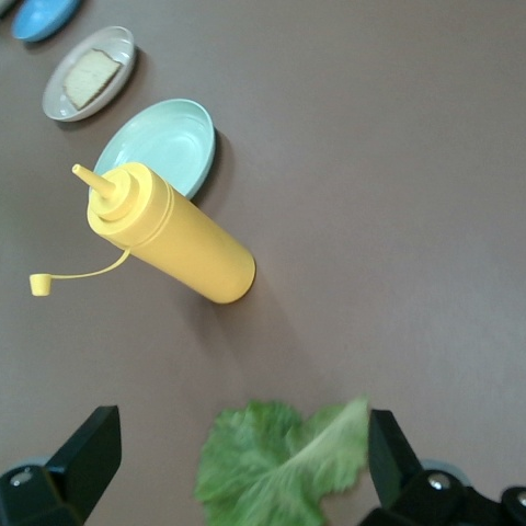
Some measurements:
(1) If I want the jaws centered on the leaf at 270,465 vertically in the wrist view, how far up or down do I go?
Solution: Down by 119mm.
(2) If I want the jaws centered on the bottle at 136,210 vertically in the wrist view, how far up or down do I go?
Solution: Up by 81mm.
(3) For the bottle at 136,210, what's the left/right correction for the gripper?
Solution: Left by 84mm.
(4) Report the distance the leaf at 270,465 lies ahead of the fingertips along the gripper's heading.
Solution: About 160mm.
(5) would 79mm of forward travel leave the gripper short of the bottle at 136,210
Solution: Yes.
